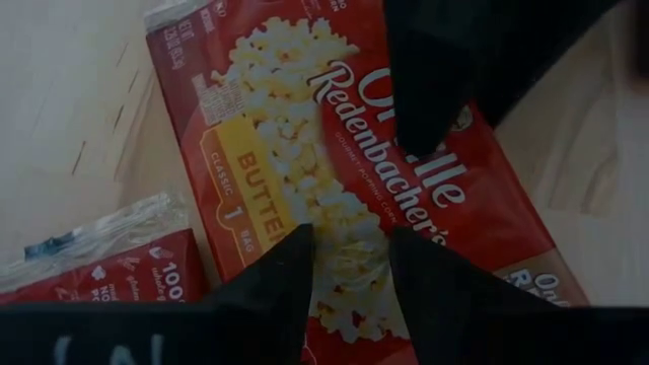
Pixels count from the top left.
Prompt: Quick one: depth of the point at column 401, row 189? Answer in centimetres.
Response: 10.4 cm

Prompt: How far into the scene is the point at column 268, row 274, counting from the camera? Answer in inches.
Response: 2.8 in

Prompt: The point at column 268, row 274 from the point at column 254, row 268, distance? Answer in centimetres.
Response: 0.5 cm

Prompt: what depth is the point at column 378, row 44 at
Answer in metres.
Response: 0.114 m

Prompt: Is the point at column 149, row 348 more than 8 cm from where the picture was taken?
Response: no

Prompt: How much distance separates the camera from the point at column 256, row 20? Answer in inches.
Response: 4.8 in

